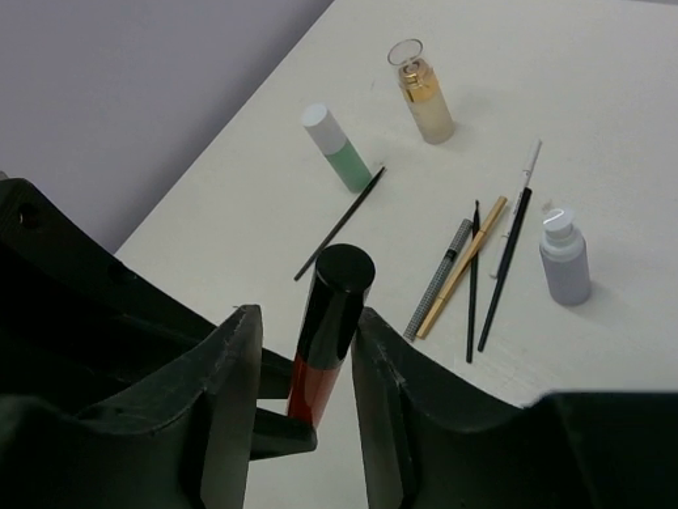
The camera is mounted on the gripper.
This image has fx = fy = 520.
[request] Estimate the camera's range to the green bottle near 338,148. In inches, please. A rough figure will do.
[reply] 21 inches.
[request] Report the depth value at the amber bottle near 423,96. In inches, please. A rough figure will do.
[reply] 20 inches.
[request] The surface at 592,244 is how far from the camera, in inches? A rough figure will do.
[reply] 18 inches.
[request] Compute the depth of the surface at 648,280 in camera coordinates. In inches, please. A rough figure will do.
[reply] 16 inches.
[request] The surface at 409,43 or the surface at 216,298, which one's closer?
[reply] The surface at 409,43.
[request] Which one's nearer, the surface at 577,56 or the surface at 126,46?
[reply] The surface at 577,56.
